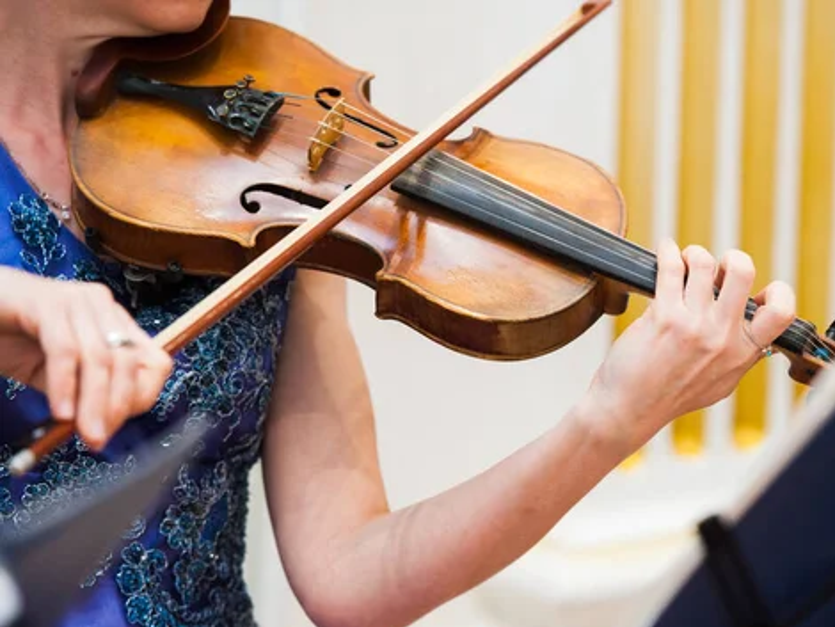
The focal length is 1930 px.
> So how far away from us is the violin bridge in this picture?
about 1.140 m
> Estimate how far from the lens the violin body is.
about 1.130 m
> Please tell me the depth of the spot at (x=148, y=599) as seen from the camera.
about 1.098 m
> Please give distance of the violin bridge @ (x=326, y=137) from the spot at (x=75, y=373).
about 0.296 m
> how far is the spot at (x=148, y=599) from the violin body @ (x=301, y=167) in real life
about 0.265 m
